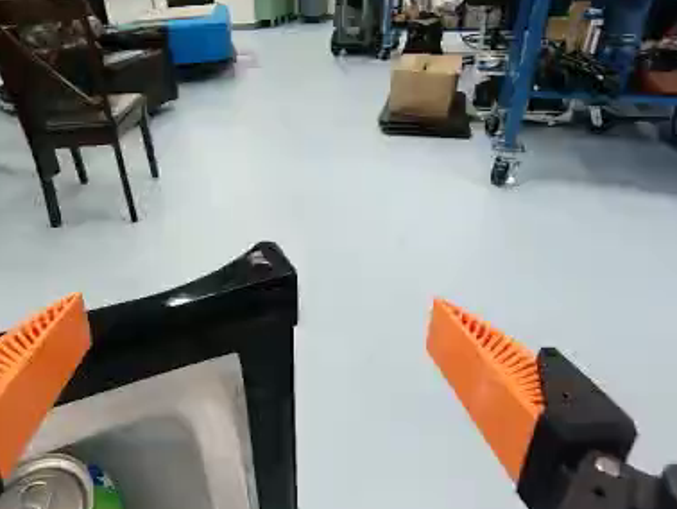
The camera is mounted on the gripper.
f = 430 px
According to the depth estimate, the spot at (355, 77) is 374 cm from the camera.
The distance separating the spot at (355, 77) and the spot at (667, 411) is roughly 328 cm.
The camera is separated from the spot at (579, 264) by 159 cm.
